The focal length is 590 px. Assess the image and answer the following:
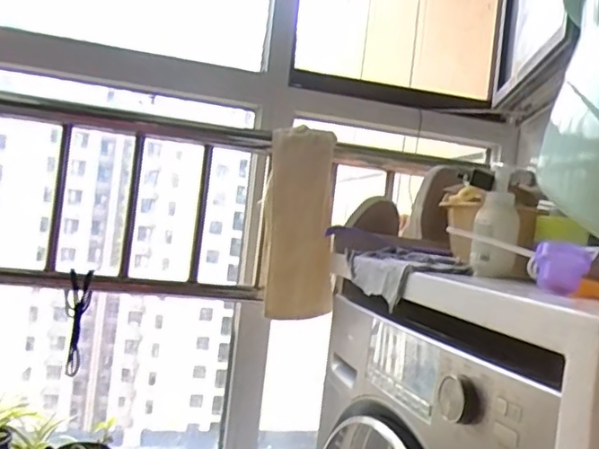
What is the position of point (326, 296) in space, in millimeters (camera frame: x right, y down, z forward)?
(51, 136, 1108)

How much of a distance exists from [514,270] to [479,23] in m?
0.779

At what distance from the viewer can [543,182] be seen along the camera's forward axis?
429 millimetres

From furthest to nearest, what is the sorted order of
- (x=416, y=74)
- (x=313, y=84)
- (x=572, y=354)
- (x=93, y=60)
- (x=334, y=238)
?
1. (x=416, y=74)
2. (x=313, y=84)
3. (x=334, y=238)
4. (x=93, y=60)
5. (x=572, y=354)

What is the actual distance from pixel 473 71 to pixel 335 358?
31.27 inches

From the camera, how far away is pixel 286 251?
1.090 metres

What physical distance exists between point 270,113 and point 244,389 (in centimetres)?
56.0

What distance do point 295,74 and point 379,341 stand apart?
623 millimetres

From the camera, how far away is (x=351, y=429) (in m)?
0.983

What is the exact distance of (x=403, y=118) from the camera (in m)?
1.279

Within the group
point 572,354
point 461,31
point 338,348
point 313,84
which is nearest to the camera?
point 572,354

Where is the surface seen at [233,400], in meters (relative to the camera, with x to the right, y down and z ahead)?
(-0.133, 0.351, 1.183)

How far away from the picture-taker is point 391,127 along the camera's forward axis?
4.191ft

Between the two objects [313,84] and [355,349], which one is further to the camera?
[313,84]

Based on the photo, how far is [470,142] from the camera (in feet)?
4.371

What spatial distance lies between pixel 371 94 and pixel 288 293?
1.582 feet

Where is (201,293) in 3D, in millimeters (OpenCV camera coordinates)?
(-190, 133, 1145)

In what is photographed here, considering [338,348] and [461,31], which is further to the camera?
[461,31]

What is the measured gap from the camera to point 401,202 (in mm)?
1175

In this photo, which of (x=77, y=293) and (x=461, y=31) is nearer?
(x=77, y=293)

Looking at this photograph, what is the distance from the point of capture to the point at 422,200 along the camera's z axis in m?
1.137

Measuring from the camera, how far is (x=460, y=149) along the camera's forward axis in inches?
52.72

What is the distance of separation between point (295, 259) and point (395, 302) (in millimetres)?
331
